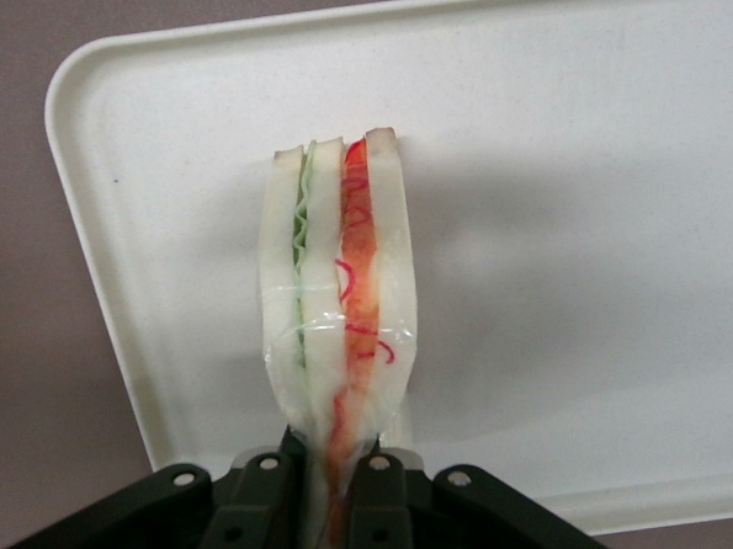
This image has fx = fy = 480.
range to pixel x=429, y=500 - 110 mm.
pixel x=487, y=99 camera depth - 198 mm.
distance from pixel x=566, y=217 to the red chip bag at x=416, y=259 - Not in this picture.
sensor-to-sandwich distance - 140 mm.
